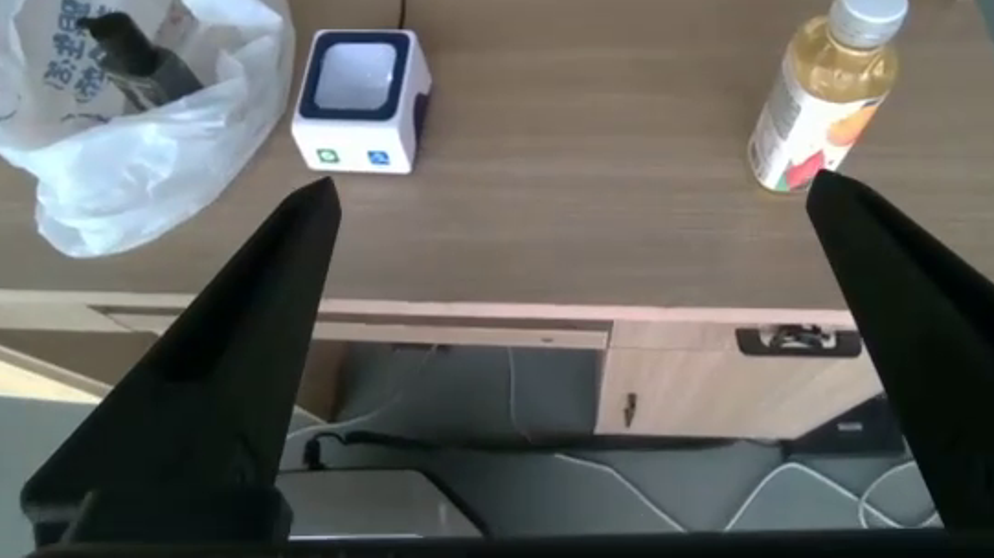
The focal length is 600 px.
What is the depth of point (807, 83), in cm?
39.8
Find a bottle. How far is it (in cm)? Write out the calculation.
Pixel: (820, 90)
Opposite edges: (781, 65), (879, 107)
Apparent size = sqrt((879 - 781)^2 + (107 - 65)^2) = 107 px
Actual size: about 6.8 cm
Distance = focal length * actual size / apparent size = 600 * 6.8 / 107 = 38.1 cm
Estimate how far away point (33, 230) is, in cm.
52.7
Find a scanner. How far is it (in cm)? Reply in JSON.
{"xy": [361, 100], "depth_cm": 50.1}
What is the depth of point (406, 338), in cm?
60.2
